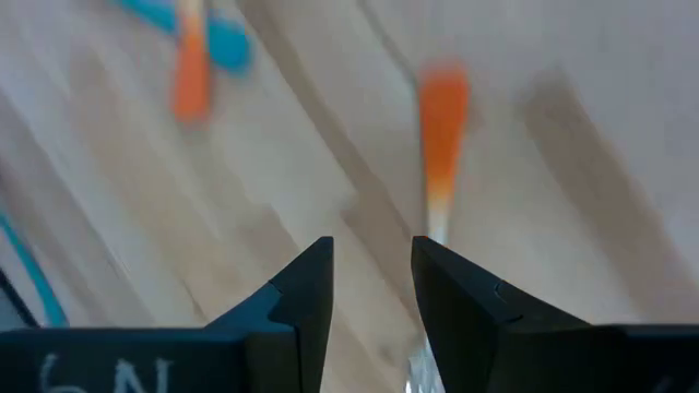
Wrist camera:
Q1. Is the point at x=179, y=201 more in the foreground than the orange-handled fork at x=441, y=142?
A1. No.

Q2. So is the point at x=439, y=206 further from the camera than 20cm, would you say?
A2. No.

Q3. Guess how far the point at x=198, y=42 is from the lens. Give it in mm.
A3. 164mm.

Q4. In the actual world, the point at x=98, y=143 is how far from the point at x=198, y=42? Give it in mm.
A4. 106mm.

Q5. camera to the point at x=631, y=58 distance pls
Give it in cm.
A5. 11cm.

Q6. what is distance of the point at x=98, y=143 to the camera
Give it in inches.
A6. 9in.

